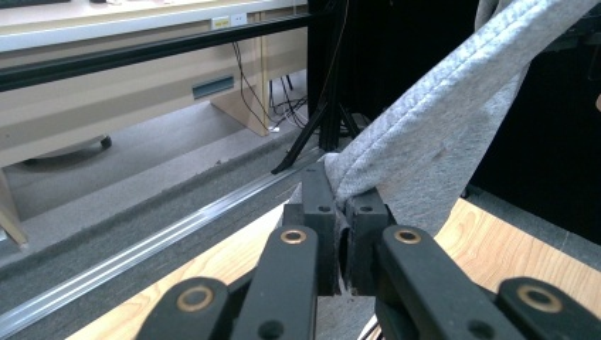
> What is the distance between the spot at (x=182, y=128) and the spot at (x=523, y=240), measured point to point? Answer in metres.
1.714m
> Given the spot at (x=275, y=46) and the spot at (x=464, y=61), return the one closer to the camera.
the spot at (x=464, y=61)
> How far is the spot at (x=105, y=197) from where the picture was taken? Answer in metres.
1.338m
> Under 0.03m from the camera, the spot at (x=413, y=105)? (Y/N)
N
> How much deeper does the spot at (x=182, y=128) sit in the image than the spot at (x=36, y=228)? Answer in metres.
0.598m
